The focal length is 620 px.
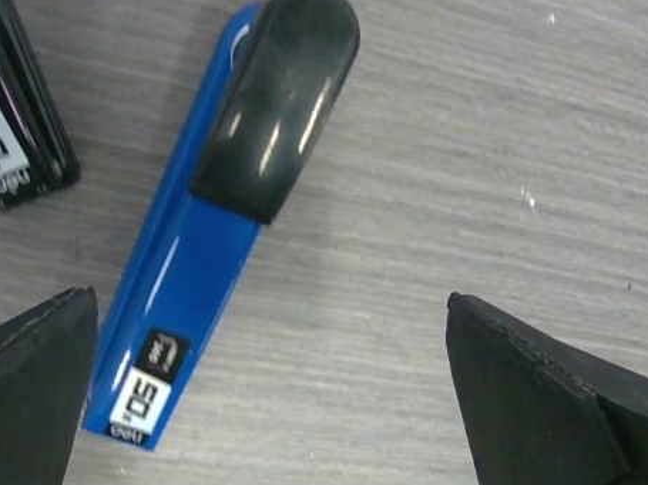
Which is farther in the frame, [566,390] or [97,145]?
[97,145]

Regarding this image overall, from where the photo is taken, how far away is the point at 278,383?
22.9 centimetres

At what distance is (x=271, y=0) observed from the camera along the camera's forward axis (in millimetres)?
153

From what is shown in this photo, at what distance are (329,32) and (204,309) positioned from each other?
8.2 centimetres

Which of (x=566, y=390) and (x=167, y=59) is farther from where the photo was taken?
(x=167, y=59)

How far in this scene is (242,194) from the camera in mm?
161

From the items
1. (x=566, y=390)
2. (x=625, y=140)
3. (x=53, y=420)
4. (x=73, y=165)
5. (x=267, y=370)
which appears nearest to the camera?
(x=566, y=390)

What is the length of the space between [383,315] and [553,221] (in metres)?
0.08

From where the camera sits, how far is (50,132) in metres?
0.18

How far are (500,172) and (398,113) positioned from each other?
1.93 inches

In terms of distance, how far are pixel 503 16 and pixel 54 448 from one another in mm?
214

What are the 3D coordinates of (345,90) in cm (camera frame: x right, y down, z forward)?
(0.7, -5.6, 22.4)

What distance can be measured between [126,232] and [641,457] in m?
0.17

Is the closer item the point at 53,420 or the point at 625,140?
the point at 53,420

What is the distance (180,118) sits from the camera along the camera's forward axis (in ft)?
0.68

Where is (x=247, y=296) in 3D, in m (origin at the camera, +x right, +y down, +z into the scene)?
(-0.028, 0.019, 0.222)

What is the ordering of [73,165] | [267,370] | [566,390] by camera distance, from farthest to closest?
[267,370] > [73,165] > [566,390]

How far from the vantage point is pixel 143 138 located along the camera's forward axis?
20.4 cm

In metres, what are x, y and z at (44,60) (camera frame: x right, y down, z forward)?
(-0.091, -0.059, 0.193)

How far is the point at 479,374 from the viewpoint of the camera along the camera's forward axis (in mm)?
127

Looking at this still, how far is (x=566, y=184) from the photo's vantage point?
0.839ft

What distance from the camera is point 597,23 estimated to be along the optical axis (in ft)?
0.83

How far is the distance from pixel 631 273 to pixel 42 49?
0.812 feet
